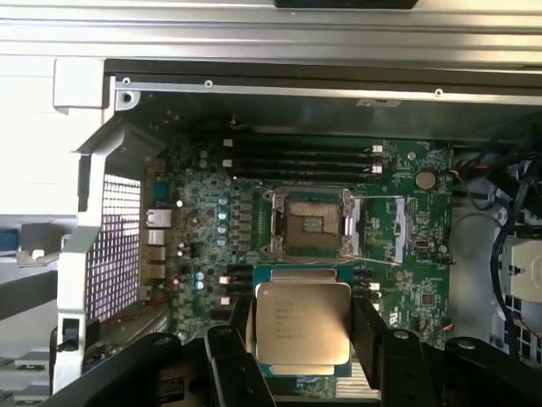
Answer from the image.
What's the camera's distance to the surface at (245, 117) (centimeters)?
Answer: 30.0 cm.
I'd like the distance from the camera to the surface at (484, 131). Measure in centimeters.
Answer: 29.5 cm.
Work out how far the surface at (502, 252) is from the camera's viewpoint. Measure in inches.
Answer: 11.7 in.
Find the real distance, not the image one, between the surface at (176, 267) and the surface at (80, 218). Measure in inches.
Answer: 5.7 in.
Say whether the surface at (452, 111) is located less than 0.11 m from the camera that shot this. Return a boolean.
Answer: False
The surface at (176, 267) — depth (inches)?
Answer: 13.9 in.
